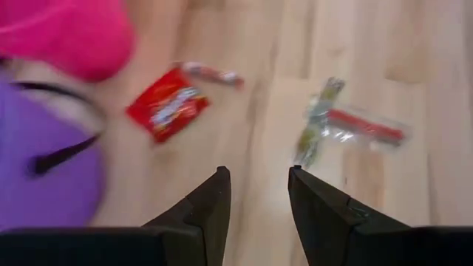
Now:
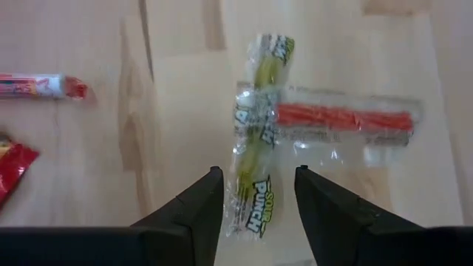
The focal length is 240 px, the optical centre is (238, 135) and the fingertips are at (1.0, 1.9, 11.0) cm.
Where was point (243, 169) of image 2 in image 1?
[305, 135]
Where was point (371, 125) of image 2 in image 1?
[378, 132]
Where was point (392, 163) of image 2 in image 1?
[387, 154]
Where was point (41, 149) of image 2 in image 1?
[212, 102]
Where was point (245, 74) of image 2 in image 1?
[316, 91]
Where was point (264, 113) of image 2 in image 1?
[322, 111]
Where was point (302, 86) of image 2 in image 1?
[345, 103]
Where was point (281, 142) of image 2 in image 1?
[327, 127]
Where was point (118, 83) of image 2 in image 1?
[255, 82]
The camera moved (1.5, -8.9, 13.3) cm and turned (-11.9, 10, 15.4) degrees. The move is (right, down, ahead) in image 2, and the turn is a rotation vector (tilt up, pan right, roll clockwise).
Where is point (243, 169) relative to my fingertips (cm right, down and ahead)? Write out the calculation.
In image 1: (305, 135)
Lens distortion: small
With the camera's turn undone = (305, 135) rotated by (11.9, -10, -15.4) degrees = (254, 73)
Parallax in y = 73 - 169 = -96 px
Pixels from centre = 73 - 135 = -62 px
Depth = (focal length * move down - pixels from centre * move ahead) / parallax = (240 * (-8.9) - (-62) * 13.3) / (-96) = (-2136 - (-824.6)) / (-96) = -1311.4 / (-96) = 13.7 cm
Right of the camera = (x - centre x) * depth / focal length = (243 - 238) * 13.7 / 240 = 0.3 cm
Down from the camera = (y - centre y) * depth / focal length = (169 - 135) * 13.7 / 240 = 1.9 cm
From the fingertips = (right, down, depth) - fingertips = (0.3, 1.9, 13.7) - (1.0, 1.9, 11.0) = (-0.7, 0.0, 2.7) cm
Between the fingers? no
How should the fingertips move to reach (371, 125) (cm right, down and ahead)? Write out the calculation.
In image 1: (378, 132)
Lens distortion: small
With the camera's turn undone = (378, 132) rotated by (11.9, -10, -15.4) degrees = (319, 53)
Parallax in y = 53 - 125 = -72 px
Pixels from centre = 53 - 135 = -82 px
Depth = (focal length * move down - pixels from centre * move ahead) / parallax = (240 * (-8.9) - (-82) * 13.3) / (-72) = (-2136 - (-1090.6)) / (-72) = -1045.4 / (-72) = 14.5 cm
Right of the camera = (x - centre x) * depth / focal length = (371 - 238) * 14.5 / 240 = 8.0 cm
Down from the camera = (y - centre y) * depth / focal length = (125 - 135) * 14.5 / 240 = -0.6 cm
From the fingertips = (right, down, depth) - fingertips = (8.0, -0.6, 14.5) - (1.0, 1.9, 11.0) = (7.0, -2.5, 3.5) cm
Between the fingers? no
